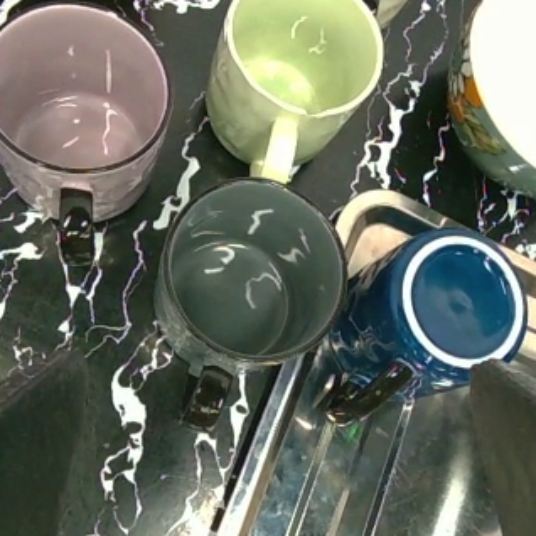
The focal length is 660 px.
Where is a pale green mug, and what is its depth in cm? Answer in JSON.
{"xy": [297, 58], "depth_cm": 39.4}
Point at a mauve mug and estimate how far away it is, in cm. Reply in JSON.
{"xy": [73, 83], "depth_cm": 36.8}
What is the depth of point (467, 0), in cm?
50.1
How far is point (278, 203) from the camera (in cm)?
33.1
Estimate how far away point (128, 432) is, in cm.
36.0
